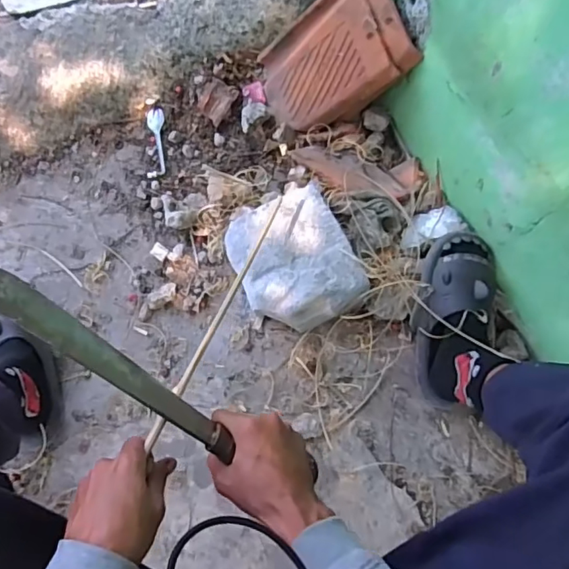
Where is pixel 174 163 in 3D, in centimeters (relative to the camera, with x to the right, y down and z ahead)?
(-23.3, -25.6, 109.6)

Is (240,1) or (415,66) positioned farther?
(240,1)

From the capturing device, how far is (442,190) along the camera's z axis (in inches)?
39.60

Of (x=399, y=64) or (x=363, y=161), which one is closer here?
(x=399, y=64)

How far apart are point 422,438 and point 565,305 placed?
31.3 cm

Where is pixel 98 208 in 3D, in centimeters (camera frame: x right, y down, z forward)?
(-38.3, -15.7, 106.2)

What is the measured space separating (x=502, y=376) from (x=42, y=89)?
1.01 metres

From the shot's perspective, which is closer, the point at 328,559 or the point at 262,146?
the point at 328,559

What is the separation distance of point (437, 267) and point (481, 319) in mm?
111

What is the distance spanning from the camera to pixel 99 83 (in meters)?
1.09

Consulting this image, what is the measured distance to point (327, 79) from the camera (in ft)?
3.37

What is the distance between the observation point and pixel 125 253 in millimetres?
1030

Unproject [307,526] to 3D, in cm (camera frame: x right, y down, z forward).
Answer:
(2.0, 21.4, 47.9)

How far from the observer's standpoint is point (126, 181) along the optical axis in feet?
3.56

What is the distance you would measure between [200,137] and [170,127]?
0.07 m

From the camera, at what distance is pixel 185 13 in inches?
44.73

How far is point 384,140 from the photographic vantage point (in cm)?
111.2

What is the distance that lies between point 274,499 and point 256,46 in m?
0.98

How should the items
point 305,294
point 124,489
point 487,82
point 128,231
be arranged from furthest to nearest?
1. point 128,231
2. point 305,294
3. point 487,82
4. point 124,489

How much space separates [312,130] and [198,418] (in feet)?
2.42

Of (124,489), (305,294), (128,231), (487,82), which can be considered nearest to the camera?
(124,489)

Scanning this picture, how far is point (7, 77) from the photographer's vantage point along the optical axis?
1.06 m

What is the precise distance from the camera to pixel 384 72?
948mm
